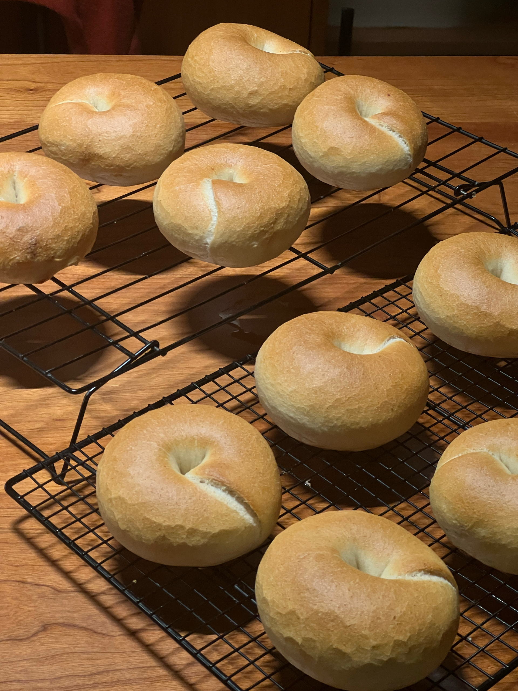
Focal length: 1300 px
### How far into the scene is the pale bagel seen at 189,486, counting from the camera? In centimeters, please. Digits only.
71.7

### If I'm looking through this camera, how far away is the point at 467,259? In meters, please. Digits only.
0.860

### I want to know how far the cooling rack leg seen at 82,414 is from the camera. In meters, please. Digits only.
0.791

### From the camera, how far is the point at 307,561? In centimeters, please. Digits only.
68.5

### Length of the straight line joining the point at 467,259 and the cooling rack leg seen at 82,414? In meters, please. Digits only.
0.275

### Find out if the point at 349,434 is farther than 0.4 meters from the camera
yes

